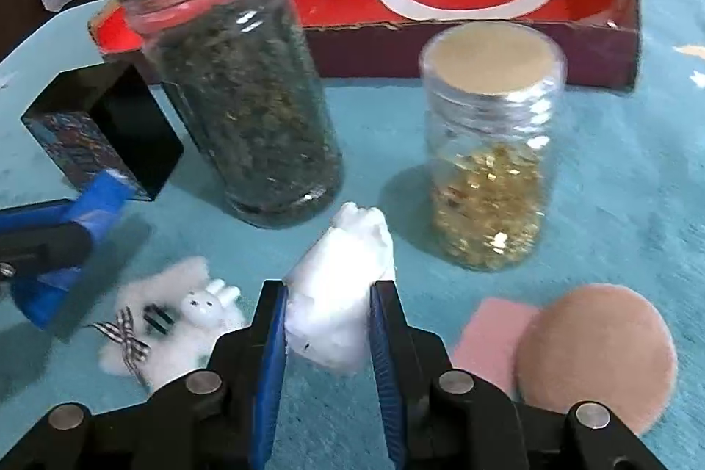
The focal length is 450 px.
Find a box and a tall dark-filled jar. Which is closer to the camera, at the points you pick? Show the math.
Box: at (94, 120), depth ≈ 19.2 cm
Tall dark-filled jar: at (212, 11), depth ≈ 12.9 cm
Compare the depths: 12.9 < 19.2
Closer to the camera: tall dark-filled jar
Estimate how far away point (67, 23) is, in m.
0.581
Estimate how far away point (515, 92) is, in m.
0.104
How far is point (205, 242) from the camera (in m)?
0.203
